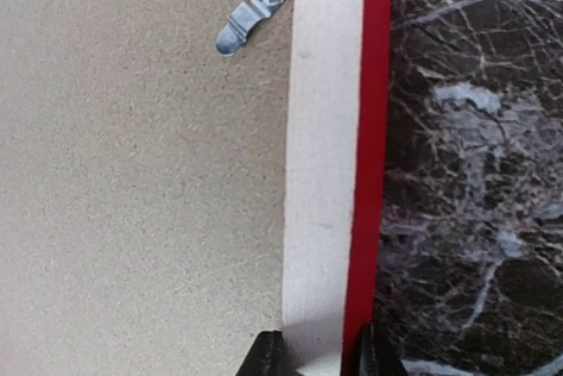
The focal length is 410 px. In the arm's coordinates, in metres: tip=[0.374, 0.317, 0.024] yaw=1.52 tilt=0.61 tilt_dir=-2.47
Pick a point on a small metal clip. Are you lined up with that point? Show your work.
Small metal clip: at (250, 14)
Where the gripper would land, going straight down: (321, 348)
Gap right in the picture ≈ -0.017 m
Gap up in the picture ≈ 0.083 m
Picture right, in the arm's axes = (cos(yaw), sin(yaw)) = (cos(1.52), sin(1.52)) = (0.051, 0.999)
Picture up, in the arm's axes = (-sin(yaw), cos(yaw)) = (-0.999, 0.051)
Move = gap right × picture right + gap up × picture up = -0.017 × (0.051, 0.999) + 0.083 × (-0.999, 0.051) = (-0.084, -0.013) m
Target = tip + move = (0.374, 0.317) + (-0.084, -0.013) = (0.290, 0.304) m
Distance to move = √((-0.084)² + (-0.013)²) = 0.085 m
Lined up (within 0.02 m)? 0.085 ≥ 0.02, so no
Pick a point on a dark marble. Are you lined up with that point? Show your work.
Dark marble: at (545, 276)
Where the gripper would land, going straight down: (321, 348)
Gap right in the picture ≈ 0.053 m
Gap up in the picture ≈ 0.021 m
Picture right, in the arm's axes = (cos(yaw), sin(yaw)) = (cos(1.52), sin(1.52)) = (0.051, 0.999)
Picture up, in the arm's axes = (-sin(yaw), cos(yaw)) = (-0.999, 0.051)
Move = gap right × picture right + gap up × picture up = 0.053 × (0.051, 0.999) + 0.021 × (-0.999, 0.051) = (-0.018, 0.054) m
Target = tip + move = (0.374, 0.317) + (-0.018, 0.054) = (0.356, 0.371) m
Distance to move = √((-0.018)² + 0.054²) = 0.057 m
Lined up (within 0.02 m)? 0.057 ≥ 0.02, so no
